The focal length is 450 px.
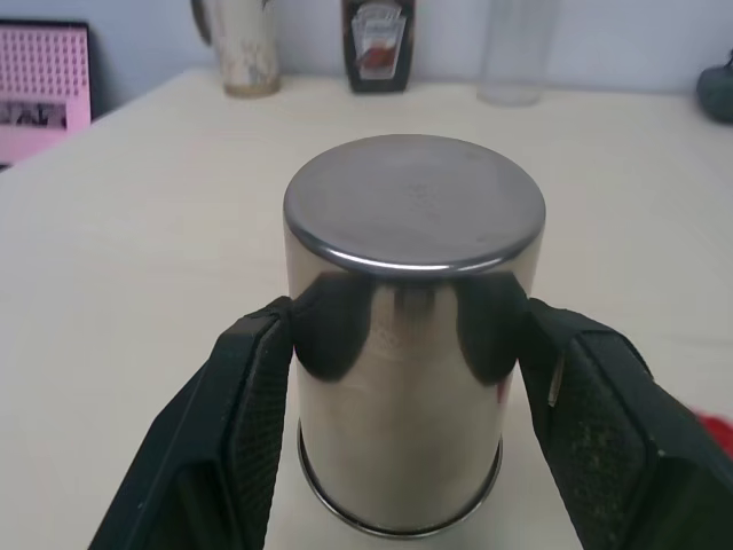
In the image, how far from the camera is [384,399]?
9.2cm

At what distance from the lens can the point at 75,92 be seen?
627mm

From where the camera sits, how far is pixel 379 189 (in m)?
0.098

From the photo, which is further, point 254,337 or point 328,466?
point 328,466

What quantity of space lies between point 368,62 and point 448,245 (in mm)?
459

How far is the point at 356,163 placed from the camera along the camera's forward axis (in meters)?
0.108

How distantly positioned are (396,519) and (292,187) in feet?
0.270

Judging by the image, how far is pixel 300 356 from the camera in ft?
0.339

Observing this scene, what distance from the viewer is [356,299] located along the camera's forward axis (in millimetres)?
81

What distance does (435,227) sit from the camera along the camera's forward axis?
0.085 meters

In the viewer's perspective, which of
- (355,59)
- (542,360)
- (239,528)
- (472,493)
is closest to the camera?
(239,528)

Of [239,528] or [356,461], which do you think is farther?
[356,461]

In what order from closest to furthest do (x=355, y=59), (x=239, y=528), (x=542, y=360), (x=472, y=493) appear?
(x=239, y=528)
(x=542, y=360)
(x=472, y=493)
(x=355, y=59)

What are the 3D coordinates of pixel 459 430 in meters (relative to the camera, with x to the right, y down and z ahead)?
(0.021, 0.034, 0.099)

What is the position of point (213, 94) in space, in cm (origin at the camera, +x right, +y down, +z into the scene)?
(-17.5, -21.0, 51.5)

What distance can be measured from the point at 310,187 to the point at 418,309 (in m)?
0.038

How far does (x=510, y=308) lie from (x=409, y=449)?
0.127 ft

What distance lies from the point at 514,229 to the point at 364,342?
0.035 metres

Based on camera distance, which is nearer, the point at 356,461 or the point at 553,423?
the point at 553,423

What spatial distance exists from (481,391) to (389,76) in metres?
0.463

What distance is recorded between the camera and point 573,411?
7.2 cm

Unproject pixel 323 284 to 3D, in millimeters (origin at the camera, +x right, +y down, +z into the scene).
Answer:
(-8, 1, 84)

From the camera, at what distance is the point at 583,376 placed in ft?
0.227
